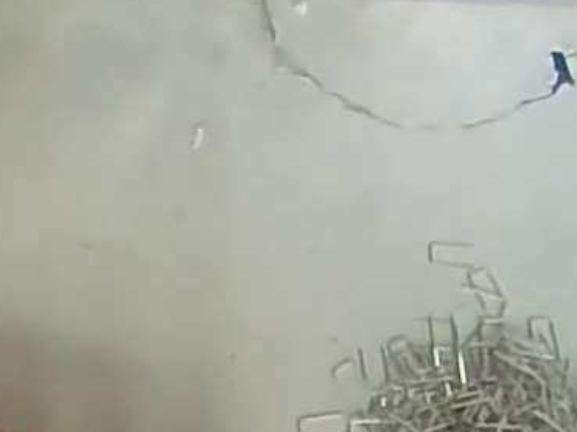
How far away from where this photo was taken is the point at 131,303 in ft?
1.039

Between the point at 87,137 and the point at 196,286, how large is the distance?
6.9cm

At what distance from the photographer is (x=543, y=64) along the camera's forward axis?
0.375 m

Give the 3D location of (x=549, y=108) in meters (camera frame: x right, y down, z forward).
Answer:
(0.101, -0.043, 0.370)

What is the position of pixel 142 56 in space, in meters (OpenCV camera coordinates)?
(-0.057, -0.062, 0.347)

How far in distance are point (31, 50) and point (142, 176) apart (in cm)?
6.9

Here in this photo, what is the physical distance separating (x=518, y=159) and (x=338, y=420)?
0.399ft

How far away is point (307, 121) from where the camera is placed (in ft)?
1.157

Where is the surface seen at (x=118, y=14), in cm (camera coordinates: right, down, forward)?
(-6.7, -8.0, 35.3)

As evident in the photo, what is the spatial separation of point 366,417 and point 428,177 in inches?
3.61

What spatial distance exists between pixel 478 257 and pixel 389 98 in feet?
0.225

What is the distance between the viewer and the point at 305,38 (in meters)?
0.365

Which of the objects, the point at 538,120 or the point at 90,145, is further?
the point at 538,120

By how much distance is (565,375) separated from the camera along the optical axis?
0.328 meters

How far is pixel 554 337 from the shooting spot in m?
0.335

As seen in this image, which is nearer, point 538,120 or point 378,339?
point 378,339

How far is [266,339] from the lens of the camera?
0.321 meters

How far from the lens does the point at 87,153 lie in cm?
33.2

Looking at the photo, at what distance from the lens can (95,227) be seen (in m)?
0.321

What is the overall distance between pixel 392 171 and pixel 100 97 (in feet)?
0.373
